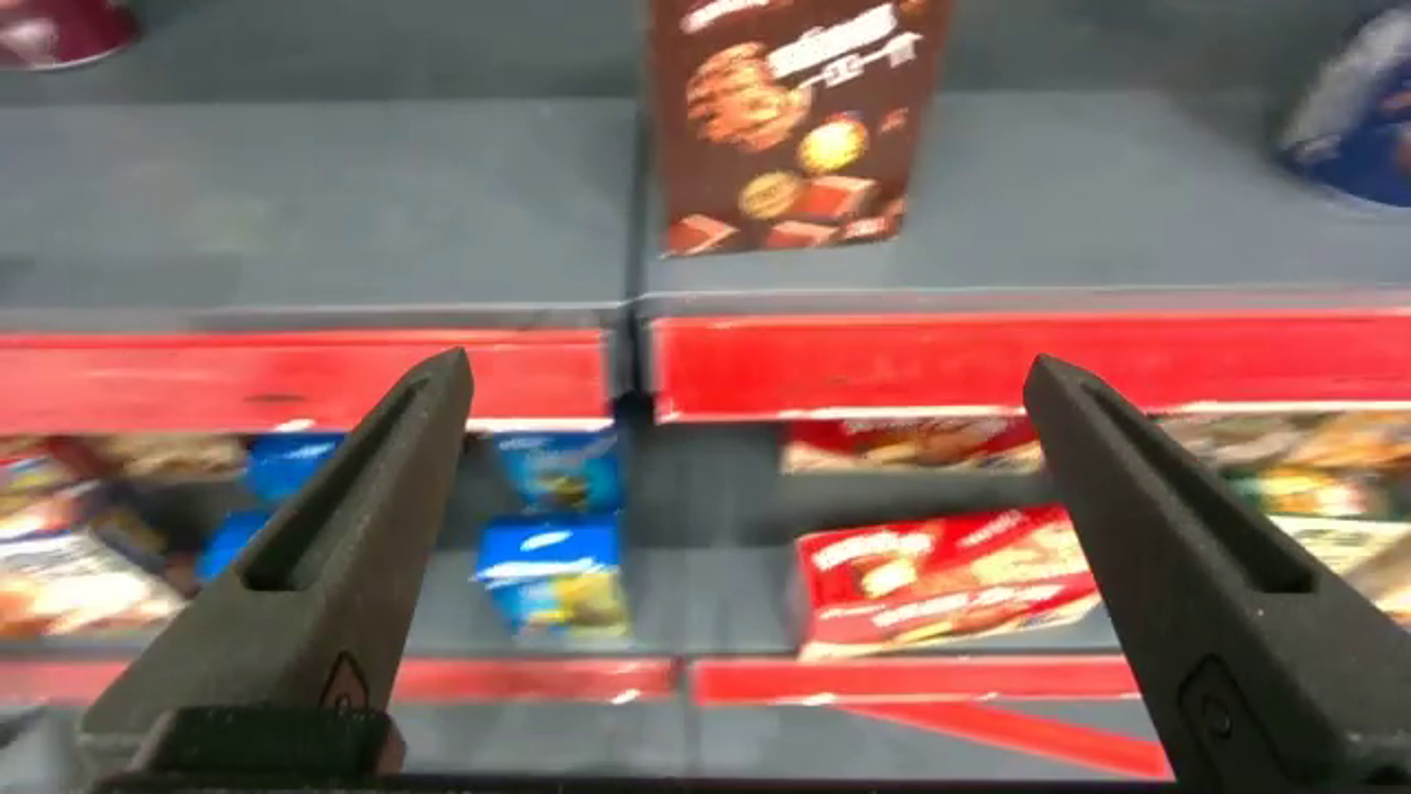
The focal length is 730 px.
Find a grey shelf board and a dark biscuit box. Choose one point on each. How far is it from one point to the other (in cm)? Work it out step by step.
Grey shelf board: pixel (1105, 199), depth: about 28.3 cm
Dark biscuit box: pixel (790, 78), depth: about 20.7 cm
Difference in the image plane: about 13.4 cm
Depth difference = 28.3 - 20.7 = 7.6 cm
Distance = sqrt(difference in the image plane^2 + depth difference^2) = sqrt(13.4^2 + 7.6^2) = 15.4 cm
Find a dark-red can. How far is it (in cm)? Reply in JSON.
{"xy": [60, 34], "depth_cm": 33.2}
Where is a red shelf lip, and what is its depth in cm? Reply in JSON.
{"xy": [91, 382], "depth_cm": 24.0}
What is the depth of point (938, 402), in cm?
26.7
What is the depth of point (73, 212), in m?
0.276
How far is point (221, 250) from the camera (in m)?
0.262
